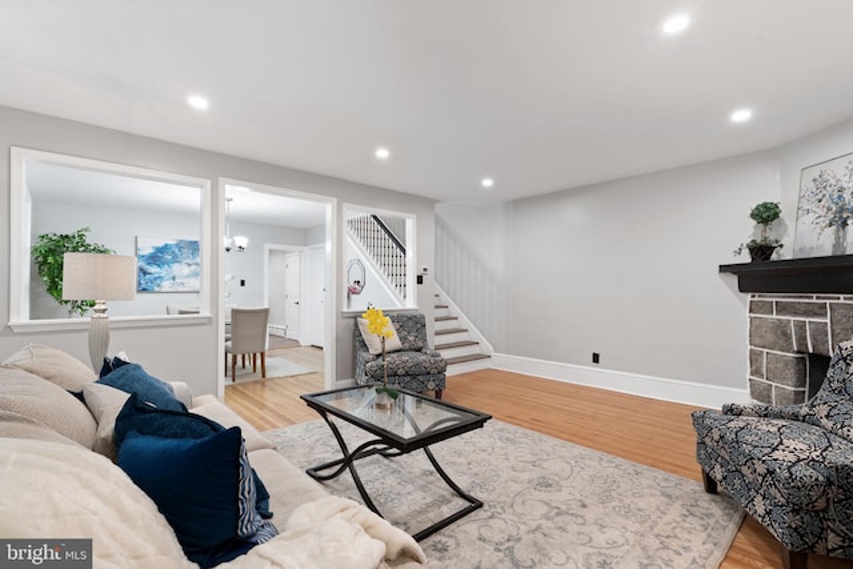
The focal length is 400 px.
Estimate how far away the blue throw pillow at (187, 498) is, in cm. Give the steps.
Edge pixels: (118, 465), (249, 465)
True size ≈ 29.6 cm
Size in the image = 249 - 118 = 131 px
Distance = focal length · true size / size in the image = 400 · 29.6 / 131 = 90.4 cm
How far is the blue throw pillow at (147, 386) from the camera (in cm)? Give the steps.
Edge pixels: (103, 374), (186, 409)
True size ≈ 38.1 cm
Size in the image = √((186 - 103)² + (409 - 374)²) = 90 px
Distance = focal length · true size / size in the image = 400 · 38.1 / 90 = 169.3 cm
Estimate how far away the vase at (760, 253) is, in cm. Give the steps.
Edge pixels: (747, 250), (776, 247)
True size ≈ 25.3 cm
Size in the image = √((776 - 747)² + (250 - 247)²) = 29 px
Distance = focal length · true size / size in the image = 400 · 25.3 / 29 = 349.0 cm
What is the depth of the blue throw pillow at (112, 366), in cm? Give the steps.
Edge pixels: (99, 376), (129, 361)
True size ≈ 16.2 cm
Size in the image = √((129 - 99)² + (376 - 361)²) = 34 px
Distance = focal length · true size / size in the image = 400 · 16.2 / 34 = 190.6 cm
